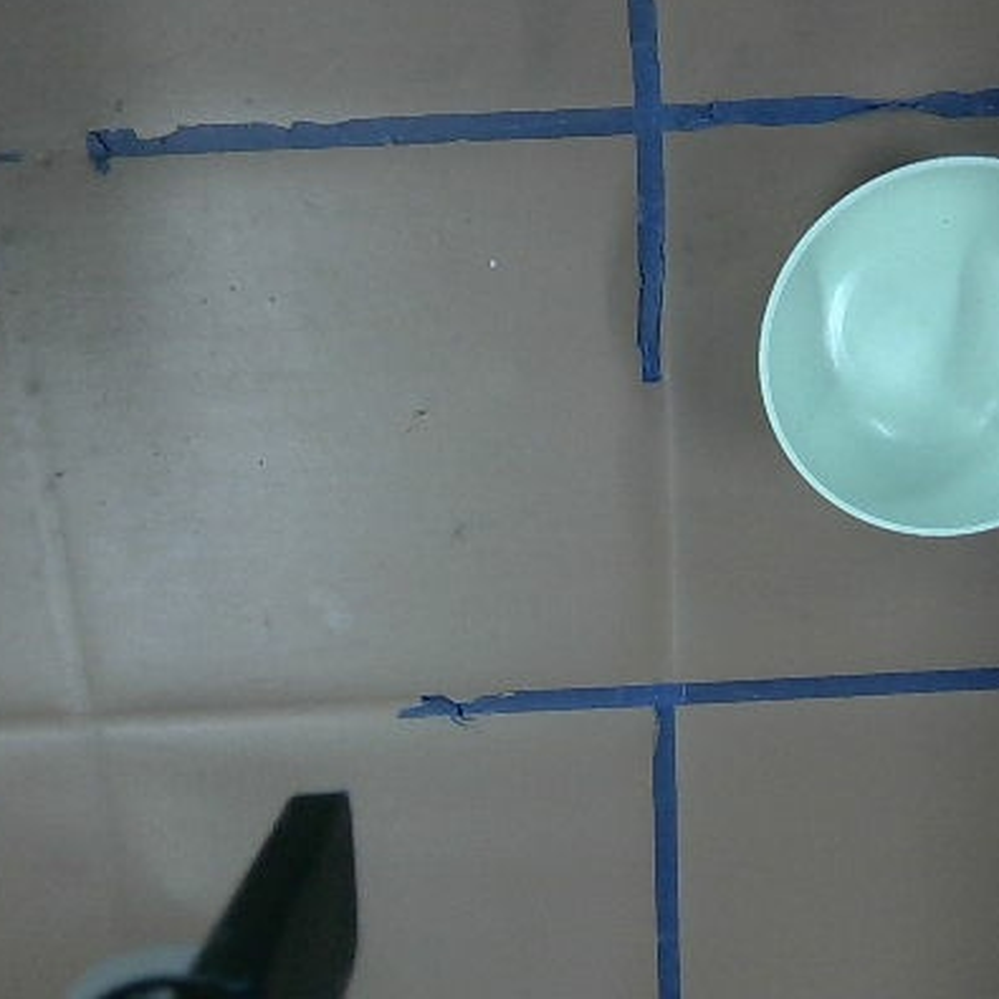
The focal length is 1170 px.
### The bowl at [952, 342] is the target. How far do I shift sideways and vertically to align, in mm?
right: 118mm and up: 50mm

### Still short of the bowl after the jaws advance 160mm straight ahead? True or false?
true

